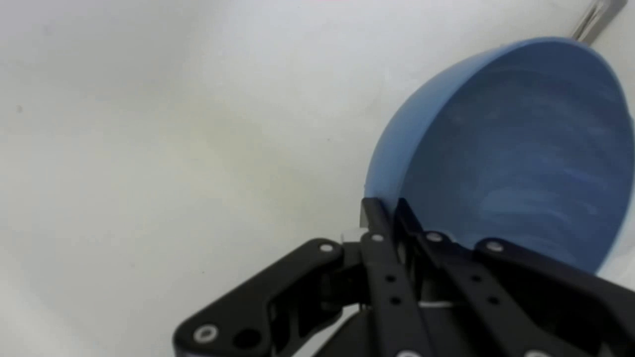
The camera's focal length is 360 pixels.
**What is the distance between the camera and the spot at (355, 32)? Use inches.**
12.2in

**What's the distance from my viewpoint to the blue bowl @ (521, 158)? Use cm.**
22.6cm

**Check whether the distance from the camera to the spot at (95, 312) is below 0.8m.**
yes

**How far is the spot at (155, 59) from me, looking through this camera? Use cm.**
34.1cm

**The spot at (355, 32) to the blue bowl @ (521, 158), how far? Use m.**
0.170m

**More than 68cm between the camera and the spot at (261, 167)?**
no

